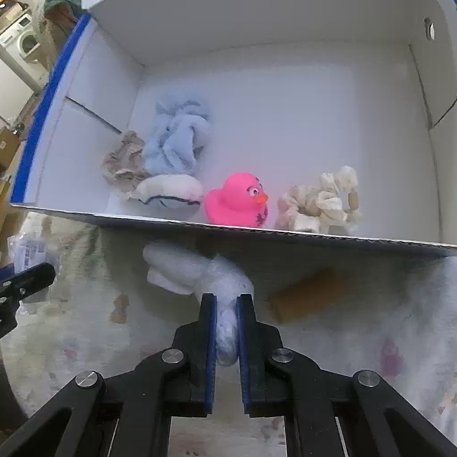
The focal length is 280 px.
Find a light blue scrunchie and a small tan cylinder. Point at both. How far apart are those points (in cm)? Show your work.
Light blue scrunchie: pixel (177, 137), depth ≈ 21.7 cm
Small tan cylinder: pixel (308, 295), depth ≈ 18.8 cm
Gap in the image plane ≈ 15.8 cm
Depth gap = 21.7 - 18.8 = 2.9 cm
Straight-line distance = √(gap in the image plane² + depth gap²) = √(15.8² + 2.9²) = 16.1 cm
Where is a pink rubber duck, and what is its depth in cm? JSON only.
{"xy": [238, 200], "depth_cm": 19.1}
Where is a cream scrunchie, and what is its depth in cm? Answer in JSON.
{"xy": [323, 202], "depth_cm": 17.9}
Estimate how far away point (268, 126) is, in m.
0.234
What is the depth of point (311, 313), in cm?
18.3
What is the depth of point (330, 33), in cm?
21.6
